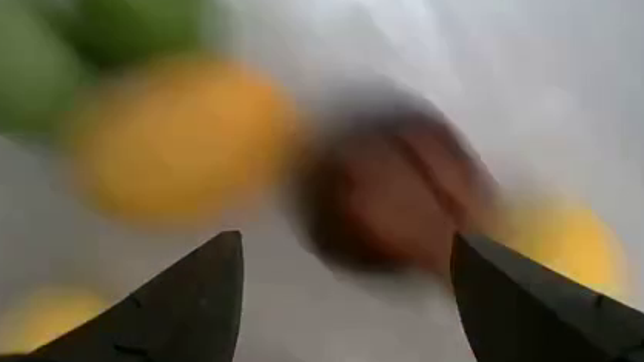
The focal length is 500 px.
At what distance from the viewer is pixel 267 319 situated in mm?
227

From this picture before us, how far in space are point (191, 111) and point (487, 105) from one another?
0.12 metres

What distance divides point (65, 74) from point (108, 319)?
118 mm

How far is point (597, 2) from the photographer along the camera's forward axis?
0.21 metres

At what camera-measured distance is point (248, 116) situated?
166mm

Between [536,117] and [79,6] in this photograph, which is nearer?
[79,6]

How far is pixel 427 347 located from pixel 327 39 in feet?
0.48

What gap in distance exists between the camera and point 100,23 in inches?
6.17

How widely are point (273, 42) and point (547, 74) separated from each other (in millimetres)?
116

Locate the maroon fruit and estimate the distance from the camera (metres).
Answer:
(393,187), 0.181 metres

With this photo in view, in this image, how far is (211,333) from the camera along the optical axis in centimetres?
8.1

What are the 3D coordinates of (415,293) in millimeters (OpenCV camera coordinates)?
(42, 51, 231)

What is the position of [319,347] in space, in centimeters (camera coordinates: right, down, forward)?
(-0.1, 7.7, 23.3)

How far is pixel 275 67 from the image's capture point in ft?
0.66

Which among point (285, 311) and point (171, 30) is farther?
point (285, 311)

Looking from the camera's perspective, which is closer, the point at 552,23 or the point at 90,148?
the point at 90,148

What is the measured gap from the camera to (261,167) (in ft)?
0.55

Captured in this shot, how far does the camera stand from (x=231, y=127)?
0.17m
